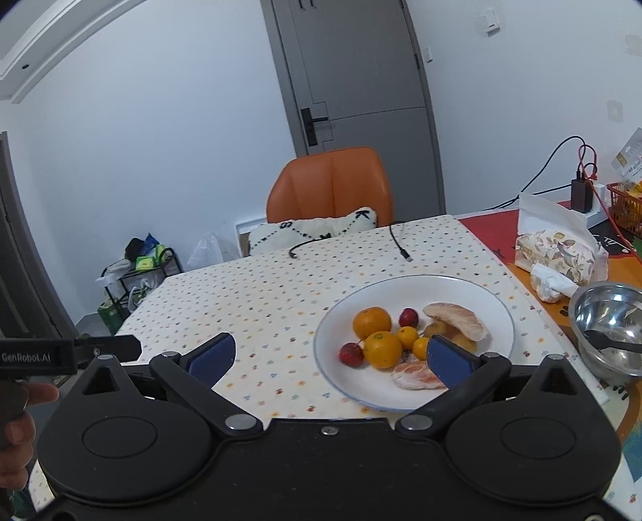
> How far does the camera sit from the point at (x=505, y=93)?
0.86 m
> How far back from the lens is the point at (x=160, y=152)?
1.65 m
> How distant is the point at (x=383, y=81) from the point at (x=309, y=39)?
0.52 m
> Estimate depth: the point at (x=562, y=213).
0.31 m
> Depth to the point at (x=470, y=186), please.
1.43 m
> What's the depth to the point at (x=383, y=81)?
1.55 m
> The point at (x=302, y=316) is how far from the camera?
0.42 m
